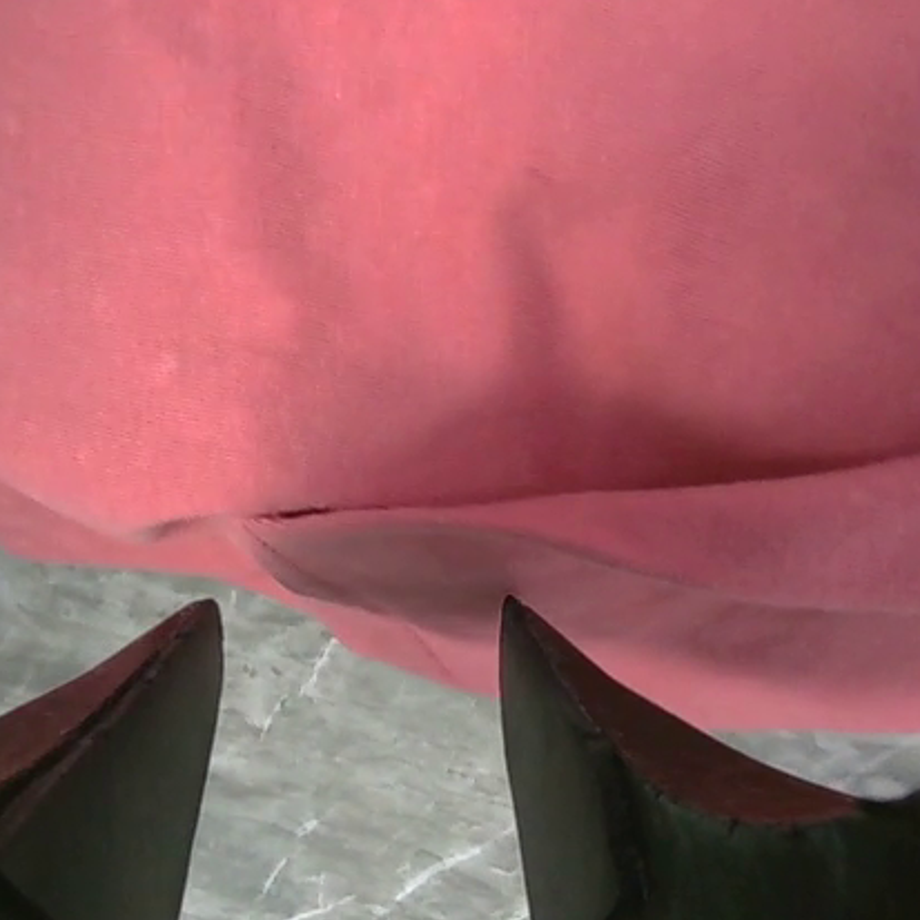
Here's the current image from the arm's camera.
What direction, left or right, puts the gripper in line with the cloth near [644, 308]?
right
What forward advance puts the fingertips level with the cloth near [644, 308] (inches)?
about 1.3 inches
